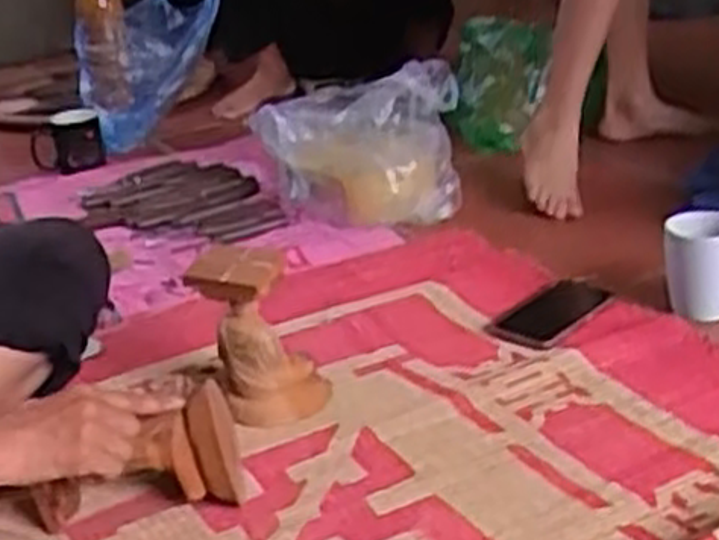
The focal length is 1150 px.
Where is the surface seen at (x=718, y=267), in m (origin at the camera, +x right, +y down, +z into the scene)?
(0.389, -0.002, 1.258)

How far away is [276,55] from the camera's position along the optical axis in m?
2.323

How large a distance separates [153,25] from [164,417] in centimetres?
118.5

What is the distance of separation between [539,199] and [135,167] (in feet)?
2.280

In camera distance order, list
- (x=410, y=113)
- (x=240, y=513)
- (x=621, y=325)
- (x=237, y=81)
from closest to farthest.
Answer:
(x=240, y=513) < (x=621, y=325) < (x=410, y=113) < (x=237, y=81)

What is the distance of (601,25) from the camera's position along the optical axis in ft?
5.252

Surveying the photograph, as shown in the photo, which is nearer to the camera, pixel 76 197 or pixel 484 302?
pixel 484 302

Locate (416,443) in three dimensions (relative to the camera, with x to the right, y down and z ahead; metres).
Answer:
(0.054, 0.166, 1.090)

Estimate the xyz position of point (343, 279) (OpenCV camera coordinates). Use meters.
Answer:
(-0.020, 0.012, 1.443)

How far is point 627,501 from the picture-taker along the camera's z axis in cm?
98.1

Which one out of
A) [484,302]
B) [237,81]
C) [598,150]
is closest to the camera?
[484,302]

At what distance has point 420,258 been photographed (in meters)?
1.505

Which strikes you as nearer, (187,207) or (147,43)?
(187,207)

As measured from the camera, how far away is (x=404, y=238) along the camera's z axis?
157.2 cm

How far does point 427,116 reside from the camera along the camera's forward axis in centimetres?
168.8

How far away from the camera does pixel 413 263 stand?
1.500 m

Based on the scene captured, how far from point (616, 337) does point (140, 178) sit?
2.944ft

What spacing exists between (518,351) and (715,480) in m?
0.313

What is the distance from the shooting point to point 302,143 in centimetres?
163.4

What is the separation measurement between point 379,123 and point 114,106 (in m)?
0.601

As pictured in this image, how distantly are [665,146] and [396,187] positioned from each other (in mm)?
547

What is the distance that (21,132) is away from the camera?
2119mm
